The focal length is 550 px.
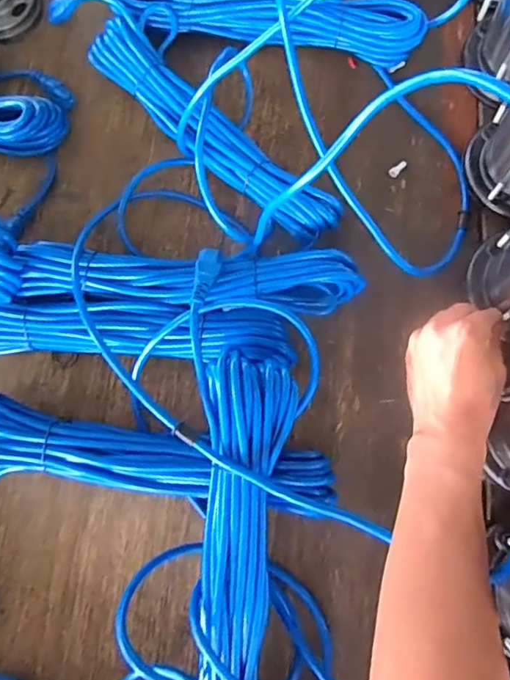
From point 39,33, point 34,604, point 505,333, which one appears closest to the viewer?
point 505,333

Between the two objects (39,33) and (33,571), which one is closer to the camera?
(33,571)

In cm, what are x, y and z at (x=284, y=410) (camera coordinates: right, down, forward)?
(2.6, 5.4, 47.3)

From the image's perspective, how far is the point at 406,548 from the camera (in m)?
0.33

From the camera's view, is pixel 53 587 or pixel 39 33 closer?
pixel 53 587

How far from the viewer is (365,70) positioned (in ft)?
1.95

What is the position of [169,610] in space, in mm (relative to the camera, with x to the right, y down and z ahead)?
(-76, 239, 536)

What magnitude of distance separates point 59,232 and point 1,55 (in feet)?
0.85

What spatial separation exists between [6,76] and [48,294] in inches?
11.79

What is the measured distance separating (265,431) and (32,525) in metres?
0.27

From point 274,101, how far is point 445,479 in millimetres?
437

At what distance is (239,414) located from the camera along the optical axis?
1.523 feet

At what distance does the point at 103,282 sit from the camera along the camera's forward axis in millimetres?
537

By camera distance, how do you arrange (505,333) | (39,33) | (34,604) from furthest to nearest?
(39,33)
(34,604)
(505,333)

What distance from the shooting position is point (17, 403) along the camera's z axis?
1.841 ft

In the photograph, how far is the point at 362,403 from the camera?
53.4cm

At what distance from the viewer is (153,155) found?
599 mm

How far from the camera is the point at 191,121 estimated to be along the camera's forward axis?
55.0 centimetres

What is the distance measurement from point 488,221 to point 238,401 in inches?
12.21

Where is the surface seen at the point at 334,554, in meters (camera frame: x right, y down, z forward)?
(0.073, 0.186, 0.521)

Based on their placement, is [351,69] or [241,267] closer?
[241,267]

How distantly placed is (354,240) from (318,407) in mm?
173

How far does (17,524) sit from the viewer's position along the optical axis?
0.57 m
